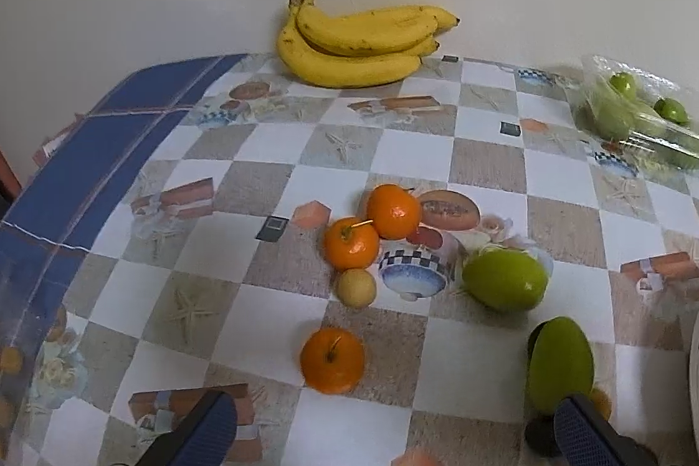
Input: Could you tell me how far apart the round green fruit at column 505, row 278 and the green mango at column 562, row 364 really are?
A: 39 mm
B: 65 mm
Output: B
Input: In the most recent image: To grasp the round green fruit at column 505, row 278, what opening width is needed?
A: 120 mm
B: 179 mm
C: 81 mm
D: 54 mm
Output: D
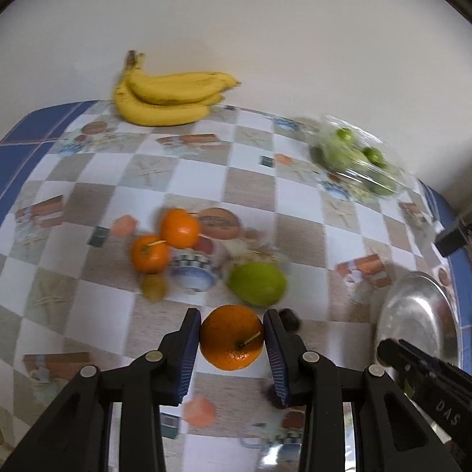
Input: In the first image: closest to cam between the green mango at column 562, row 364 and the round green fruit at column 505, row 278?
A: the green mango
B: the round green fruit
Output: A
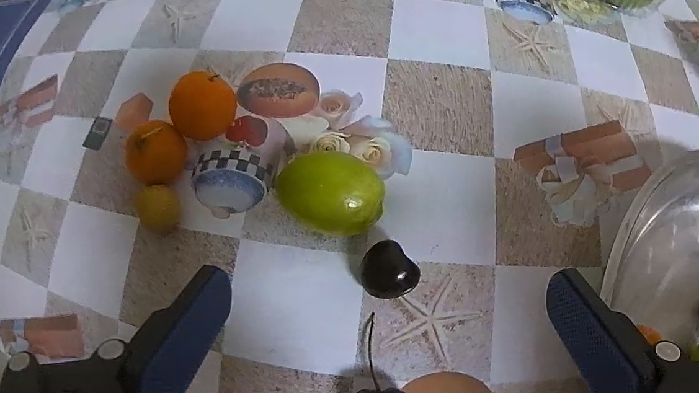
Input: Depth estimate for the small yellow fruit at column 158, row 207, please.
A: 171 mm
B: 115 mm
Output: A
